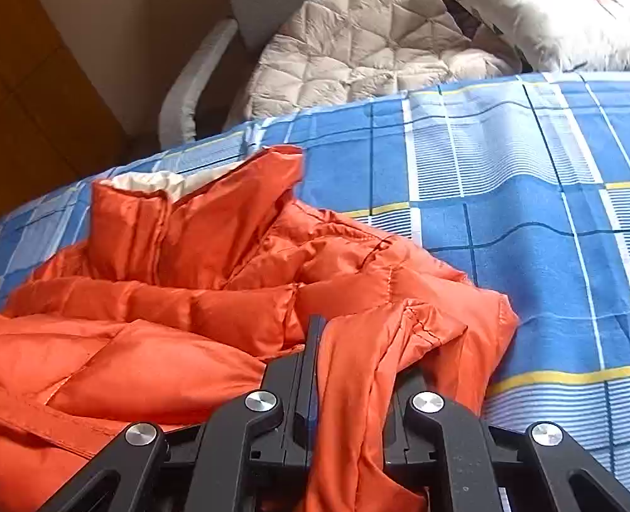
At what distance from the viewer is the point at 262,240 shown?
296mm

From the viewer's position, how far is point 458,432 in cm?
6.8

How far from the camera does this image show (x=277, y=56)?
0.715m

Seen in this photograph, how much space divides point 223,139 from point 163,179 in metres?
0.126

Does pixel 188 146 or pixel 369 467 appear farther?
pixel 188 146

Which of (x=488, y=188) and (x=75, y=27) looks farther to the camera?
(x=75, y=27)

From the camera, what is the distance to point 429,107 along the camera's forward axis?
1.200ft

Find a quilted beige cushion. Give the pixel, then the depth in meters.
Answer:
[368, 46], 0.703 meters

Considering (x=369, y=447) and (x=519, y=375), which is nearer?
(x=369, y=447)

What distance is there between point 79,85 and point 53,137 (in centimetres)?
29.3

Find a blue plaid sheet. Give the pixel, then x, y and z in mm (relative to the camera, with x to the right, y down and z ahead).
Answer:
(625,240), at (223, -7, 216)

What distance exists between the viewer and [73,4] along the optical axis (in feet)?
3.646

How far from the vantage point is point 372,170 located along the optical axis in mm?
347

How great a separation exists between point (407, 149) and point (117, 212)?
0.283 m

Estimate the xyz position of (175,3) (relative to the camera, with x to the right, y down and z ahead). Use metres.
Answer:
(-0.526, -0.901, 1.137)

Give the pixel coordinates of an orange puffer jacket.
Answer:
[167,291]

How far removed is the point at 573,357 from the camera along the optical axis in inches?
7.50

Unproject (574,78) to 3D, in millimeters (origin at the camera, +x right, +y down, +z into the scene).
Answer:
(279, -190, 322)

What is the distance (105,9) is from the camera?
1.145 meters

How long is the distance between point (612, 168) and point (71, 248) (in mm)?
551
